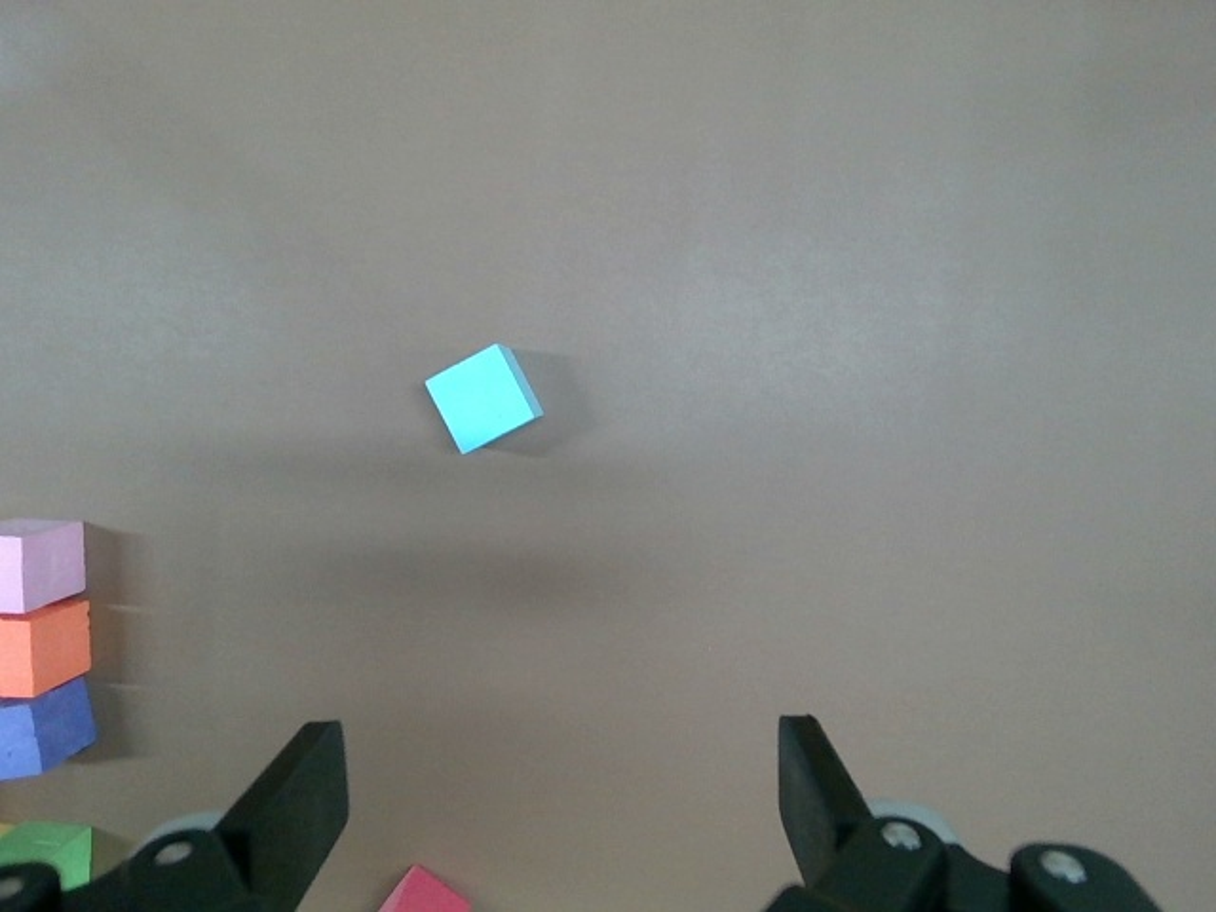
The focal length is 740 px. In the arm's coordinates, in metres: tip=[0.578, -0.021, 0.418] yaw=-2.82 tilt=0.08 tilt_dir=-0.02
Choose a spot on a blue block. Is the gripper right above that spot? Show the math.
Blue block: at (483, 398)
Where the gripper would land: (632, 486)
Error right in the image ≈ -0.103 m
Error up in the image ≈ 0.071 m
Image right, in the arm's axes = (cos(yaw), sin(yaw)) = (cos(-2.82), sin(-2.82)) = (-0.949, -0.316)
Image up, in the arm's axes = (-sin(yaw), cos(yaw)) = (0.316, -0.949)
Move = error right * image right + error up * image up = -0.103 * (-0.949, -0.316) + 0.071 * (0.316, -0.949) = (0.120, -0.035) m
Goal = tip + move = (0.578, -0.021) + (0.120, -0.035) = (0.698, -0.056) m
Distance to move = sqrt(0.120^2 + (-0.035)^2) = 0.125 m
Lined up (within 0.02 m)? 0.125 >= 0.02, so no
